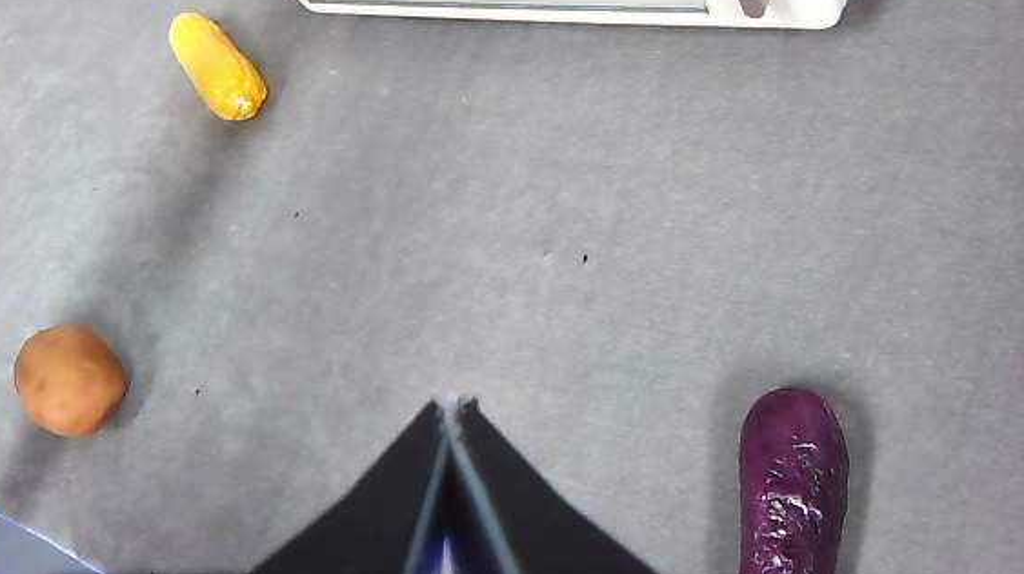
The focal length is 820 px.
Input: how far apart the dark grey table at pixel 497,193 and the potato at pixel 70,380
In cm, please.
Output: Looks like 30.6 cm.
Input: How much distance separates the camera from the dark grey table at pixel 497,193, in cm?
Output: Estimated at 50.6 cm.
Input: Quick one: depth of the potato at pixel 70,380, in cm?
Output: The camera is 54.0 cm from the potato at pixel 70,380.
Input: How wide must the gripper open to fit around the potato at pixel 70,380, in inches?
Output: I'd put it at 3.2 in.
